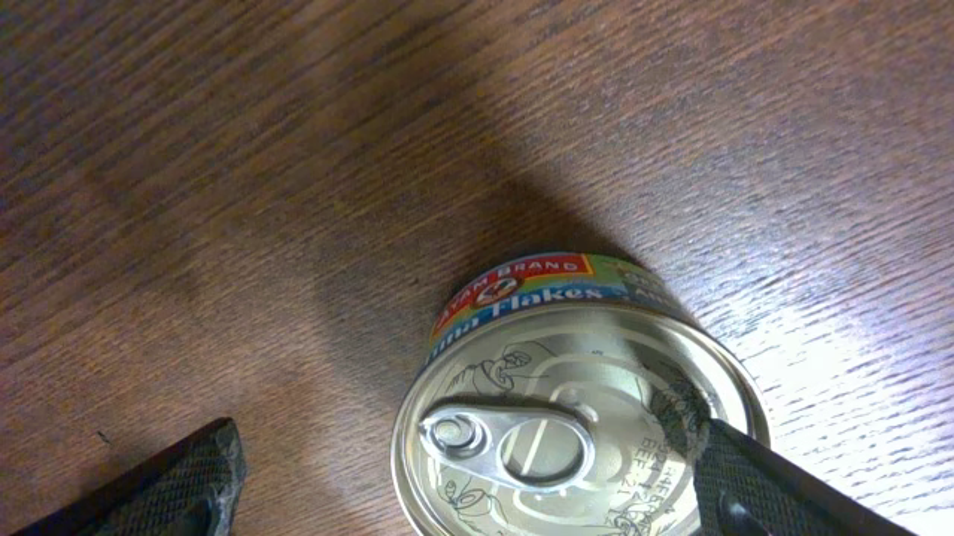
Prompt: Which side would I find the small round tin can located at x=574, y=380 on relative to my fingers, left or right?
Response: right

Prompt: Camera-to-small round tin can located at x=574, y=380 range? (in cm)
Response: about 9.3 cm

Prompt: What is the up/down distance the TCP must travel in the tool frame to align with the small round tin can located at x=574, y=380? (in cm)
Response: up 1.3 cm

